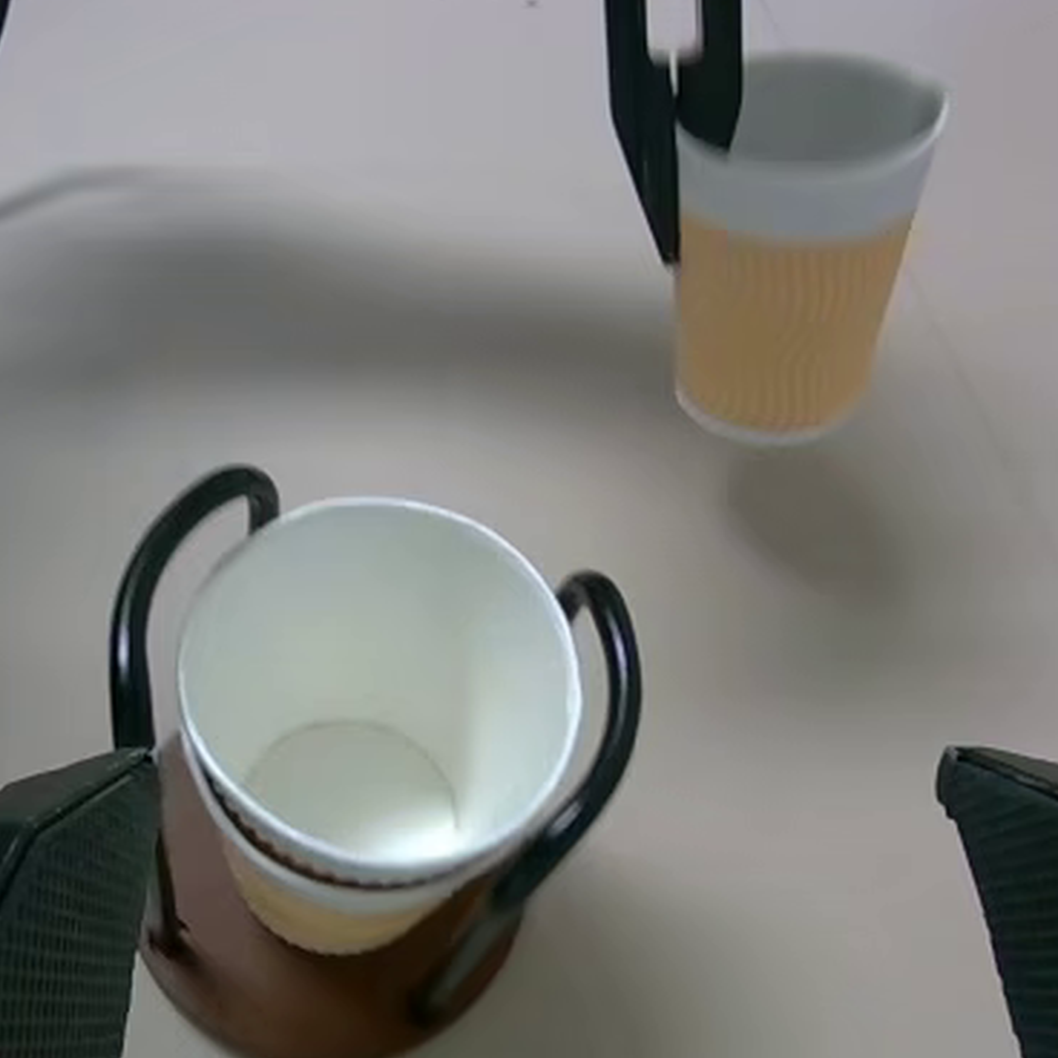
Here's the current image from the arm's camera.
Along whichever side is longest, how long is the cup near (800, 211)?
~10.8 cm
